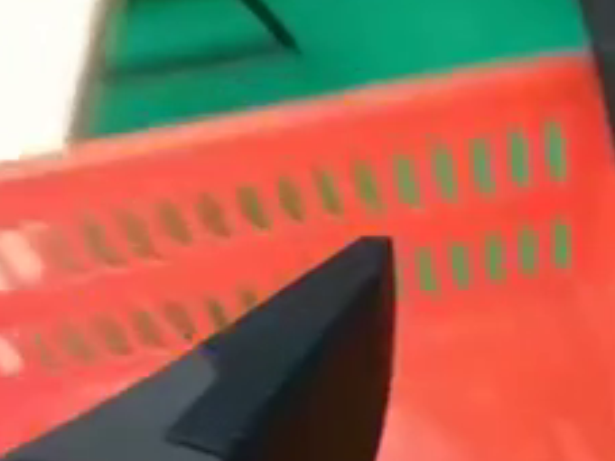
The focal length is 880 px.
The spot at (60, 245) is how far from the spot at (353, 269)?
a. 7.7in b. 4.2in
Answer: b.
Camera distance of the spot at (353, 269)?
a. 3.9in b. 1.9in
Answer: a.
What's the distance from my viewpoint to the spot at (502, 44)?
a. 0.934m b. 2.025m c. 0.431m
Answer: c.
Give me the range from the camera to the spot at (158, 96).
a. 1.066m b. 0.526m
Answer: b.
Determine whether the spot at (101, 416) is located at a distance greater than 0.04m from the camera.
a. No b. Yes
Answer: b.
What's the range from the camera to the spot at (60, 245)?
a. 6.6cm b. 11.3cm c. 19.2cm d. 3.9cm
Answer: c.
